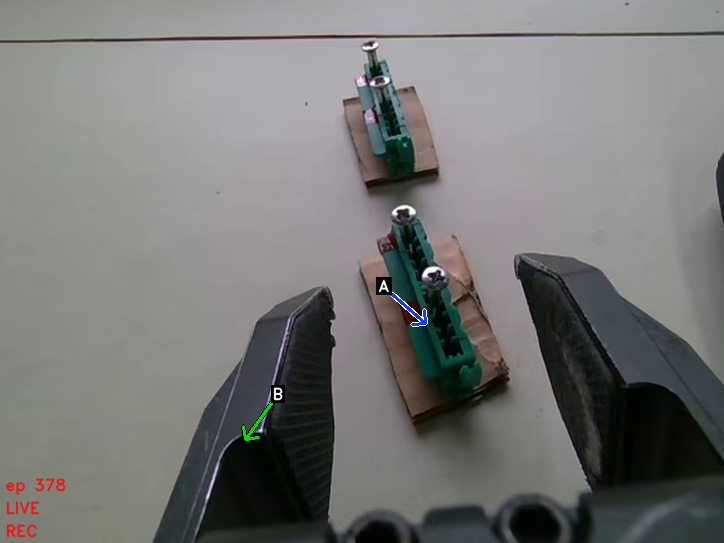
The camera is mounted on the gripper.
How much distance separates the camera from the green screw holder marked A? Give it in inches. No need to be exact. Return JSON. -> {"value_in": 5}
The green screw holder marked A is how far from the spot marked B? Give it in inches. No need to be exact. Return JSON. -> {"value_in": 3}
